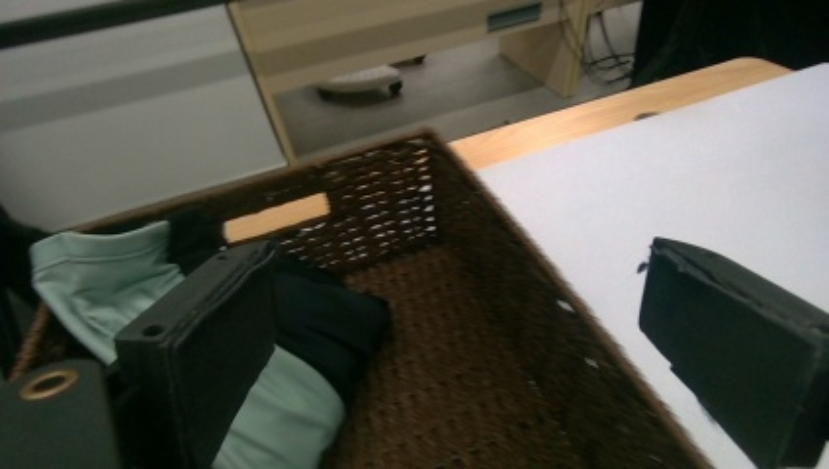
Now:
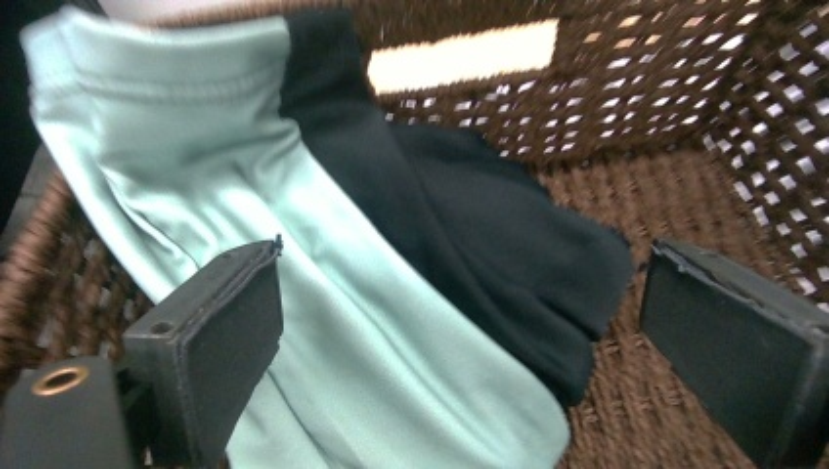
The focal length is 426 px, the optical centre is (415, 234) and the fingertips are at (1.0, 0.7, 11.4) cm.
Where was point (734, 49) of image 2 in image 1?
[429, 191]
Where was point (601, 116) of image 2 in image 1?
[373, 234]
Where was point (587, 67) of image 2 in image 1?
[351, 211]
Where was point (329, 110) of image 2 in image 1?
[198, 255]
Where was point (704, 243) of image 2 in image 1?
[444, 296]
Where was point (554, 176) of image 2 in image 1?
[357, 274]
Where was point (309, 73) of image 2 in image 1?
[182, 239]
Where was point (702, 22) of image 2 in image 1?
[402, 181]
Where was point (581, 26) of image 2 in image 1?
[336, 193]
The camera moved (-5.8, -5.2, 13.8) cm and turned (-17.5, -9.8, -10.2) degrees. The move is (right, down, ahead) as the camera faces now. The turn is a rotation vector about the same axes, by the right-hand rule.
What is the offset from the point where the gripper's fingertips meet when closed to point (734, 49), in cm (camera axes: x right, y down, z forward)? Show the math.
Same point in image 1: (429, 191)
Lens distortion: small
Corrected for the turn = (429, 191) rotated by (17.5, 9.8, 10.2) degrees = (528, 59)
Parallax in x = 528 - 734 = -206 px
Pixels from centre = 528 - 415 = 113 px
Depth = (focal length * move right - pixels from centre * move ahead) / parallax = (426 * (-5.8) - 113 * 13.8) / (-206) = (-2470.8 - 1559.4) / (-206) = -4030.2 / (-206) = 19.6 cm
Right of the camera ~ 14.8 cm
Down from the camera ~ -8.6 cm
Offset = (right, down, depth) - fingertips = (14.8, -8.6, 19.6) - (1.0, 0.7, 11.4) = (13.8, -9.3, 8.2) cm
Would the fingertips close on that exact spot? no
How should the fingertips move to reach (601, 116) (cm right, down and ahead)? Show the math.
Same point in image 1: (373, 234)
Lens distortion: small
Corrected for the turn = (373, 234) rotated by (17.5, 9.8, 10.2) degrees = (459, 99)
Parallax in x = 459 - 601 = -142 px
Pixels from centre = 459 - 415 = 44 px
Depth = (focal length * move right - pixels from centre * move ahead) / parallax = (426 * (-5.8) - 44 * 13.8) / (-142) = (-2470.8 - 607.2) / (-142) = -3078 / (-142) = 21.7 cm
Right of the camera = (x - centre x) * depth / focal length = (601 - 415) * 21.7 / 426 = 9.5 cm
Down from the camera = (y - centre y) * depth / focal length = (116 - 234) * 21.7 / 426 = -6.0 cm
Offset = (right, down, depth) - fingertips = (9.5, -6.0, 21.7) - (1.0, 0.7, 11.4) = (8.5, -6.7, 10.3) cm
Would the fingertips close on that exact spot? no
